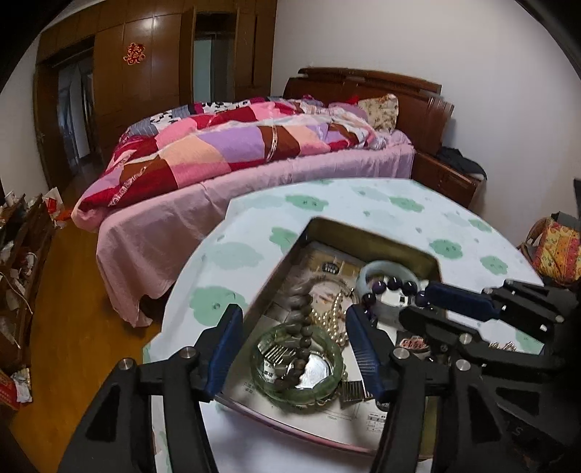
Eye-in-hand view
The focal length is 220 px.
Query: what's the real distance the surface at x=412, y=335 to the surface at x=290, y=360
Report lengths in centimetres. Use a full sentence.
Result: The surface at x=290, y=360 lies at a distance from the surface at x=412, y=335 of about 12.2 centimetres.
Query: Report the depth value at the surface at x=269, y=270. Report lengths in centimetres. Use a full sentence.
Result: The z-distance from the camera to the surface at x=269, y=270 is 22.6 centimetres.
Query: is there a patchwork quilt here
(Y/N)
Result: Y
